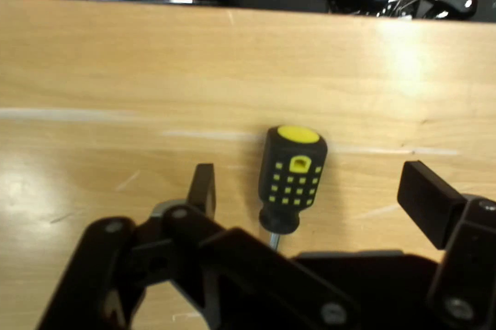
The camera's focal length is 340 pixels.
How long is the screwdriver please? Use centimetres. Digits only.
=> 6.6
Can the hand, opened 6.7 cm, get around the screwdriver? (yes/no)
=> yes
